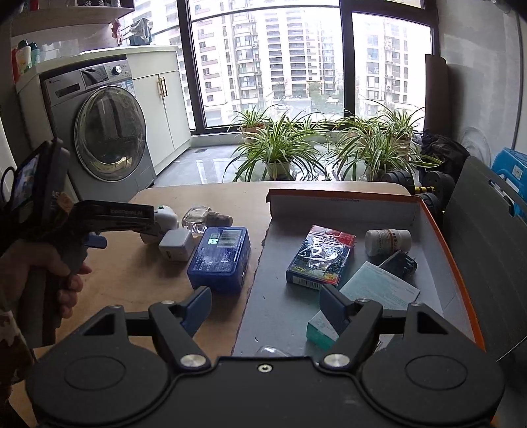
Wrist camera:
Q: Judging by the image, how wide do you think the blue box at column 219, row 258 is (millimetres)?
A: 66 mm
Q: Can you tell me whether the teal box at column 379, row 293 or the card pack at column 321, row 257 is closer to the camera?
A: the teal box
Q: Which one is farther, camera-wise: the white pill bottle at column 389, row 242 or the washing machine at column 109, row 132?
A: the washing machine
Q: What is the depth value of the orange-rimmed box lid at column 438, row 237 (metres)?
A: 0.249 m
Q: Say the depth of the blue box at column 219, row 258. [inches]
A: 10.8 in
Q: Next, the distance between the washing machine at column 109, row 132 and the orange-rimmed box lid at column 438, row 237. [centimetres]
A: 133.2 cm
